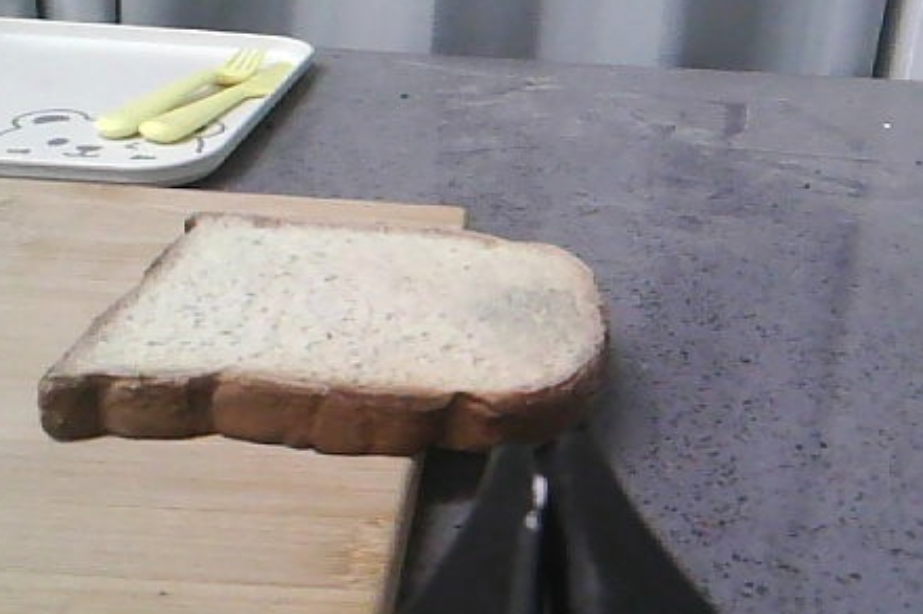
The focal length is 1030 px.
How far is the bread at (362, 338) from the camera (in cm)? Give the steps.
Real size ≈ 13.6 cm
Endpoints: (94, 324), (603, 351)
Size in pixels = sqrt((603 - 94)^2 + (351 - 324)^2) = 510 px
Distance = focal length * real size / size in pixels = 1030 * 13.6 / 510 = 27.5 cm
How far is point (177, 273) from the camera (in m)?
0.31
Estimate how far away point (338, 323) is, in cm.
28.7
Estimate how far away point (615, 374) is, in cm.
33.4
